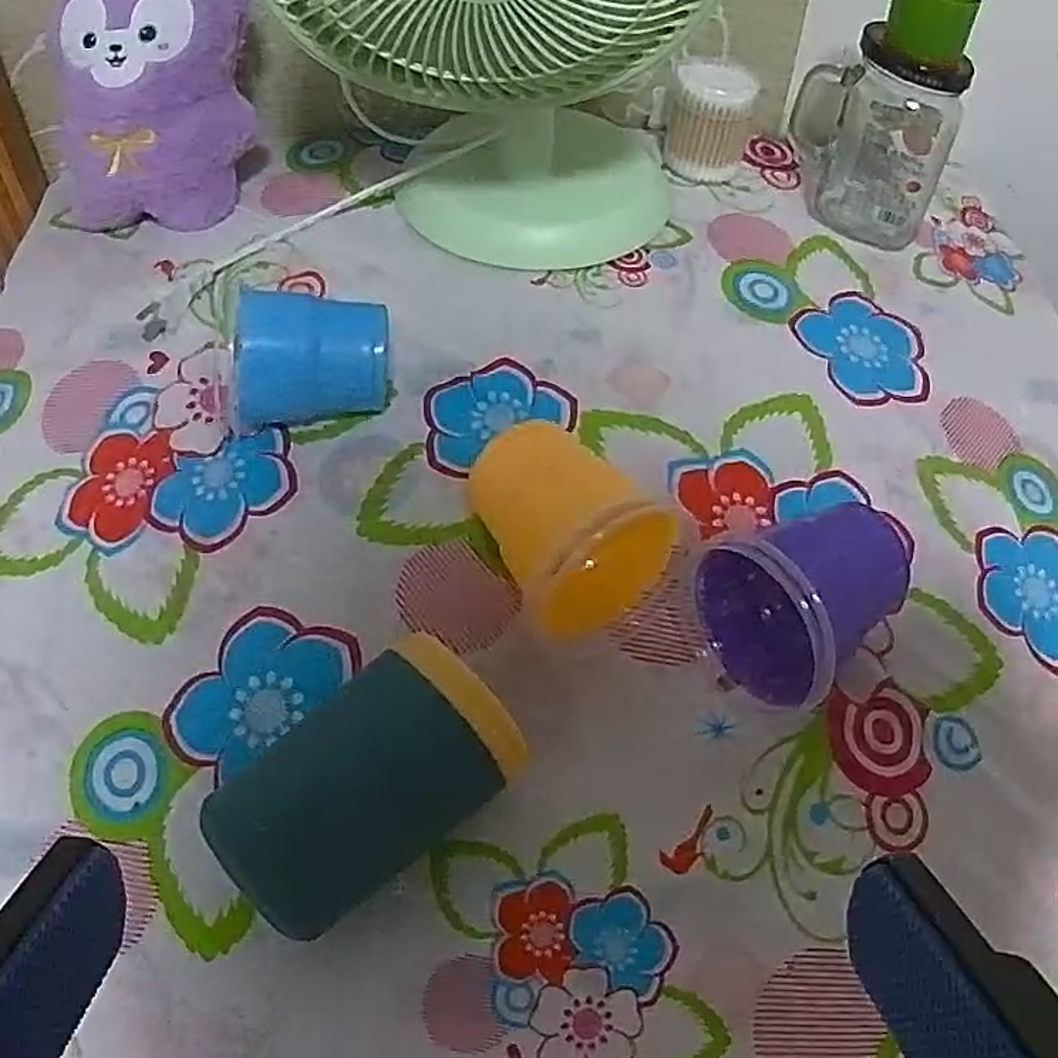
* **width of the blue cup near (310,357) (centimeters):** 7
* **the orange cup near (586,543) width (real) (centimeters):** 6
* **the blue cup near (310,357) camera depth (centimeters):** 38
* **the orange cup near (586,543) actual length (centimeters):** 9
